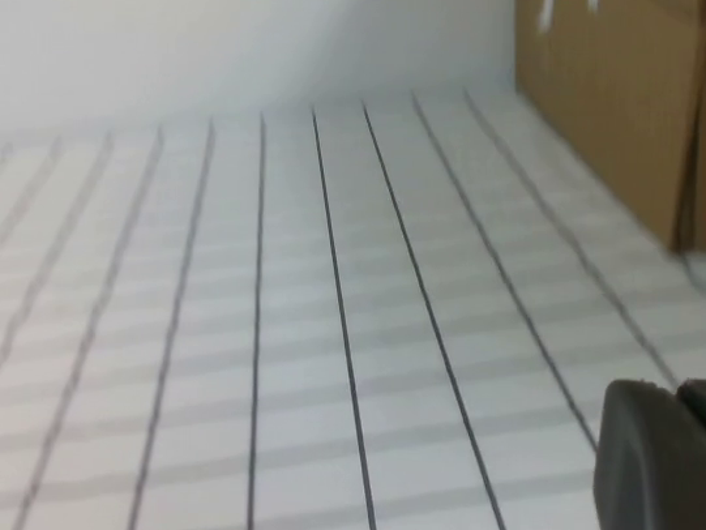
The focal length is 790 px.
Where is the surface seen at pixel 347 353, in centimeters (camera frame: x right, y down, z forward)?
(-0.3, 4.5, 40.5)

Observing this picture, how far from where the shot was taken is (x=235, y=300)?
18.20 inches

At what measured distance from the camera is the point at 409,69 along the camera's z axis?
72.5 cm

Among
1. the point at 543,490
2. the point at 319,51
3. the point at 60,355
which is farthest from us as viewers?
the point at 319,51

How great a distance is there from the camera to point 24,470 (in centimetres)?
35.5

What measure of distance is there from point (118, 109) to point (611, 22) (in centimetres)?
43.9

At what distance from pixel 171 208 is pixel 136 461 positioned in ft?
0.883

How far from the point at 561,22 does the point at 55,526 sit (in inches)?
18.42

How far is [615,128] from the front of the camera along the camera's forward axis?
1.634ft

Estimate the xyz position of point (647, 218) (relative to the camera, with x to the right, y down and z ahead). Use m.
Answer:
(0.175, -0.027, 0.470)

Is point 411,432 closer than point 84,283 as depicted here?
Yes

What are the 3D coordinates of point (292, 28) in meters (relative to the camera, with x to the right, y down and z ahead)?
(-0.053, -0.208, 0.698)

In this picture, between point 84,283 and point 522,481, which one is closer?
point 522,481

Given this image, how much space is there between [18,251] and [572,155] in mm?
400

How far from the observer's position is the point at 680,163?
42.1cm

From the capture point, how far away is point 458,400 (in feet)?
1.201

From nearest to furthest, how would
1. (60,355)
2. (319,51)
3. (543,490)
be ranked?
(543,490) → (60,355) → (319,51)

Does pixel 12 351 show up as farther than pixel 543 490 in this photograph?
Yes

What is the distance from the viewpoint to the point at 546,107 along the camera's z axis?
634 millimetres

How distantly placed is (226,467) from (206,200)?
28.9 centimetres

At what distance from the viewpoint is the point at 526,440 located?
336mm

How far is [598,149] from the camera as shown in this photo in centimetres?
53.2

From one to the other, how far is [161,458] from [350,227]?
0.226m
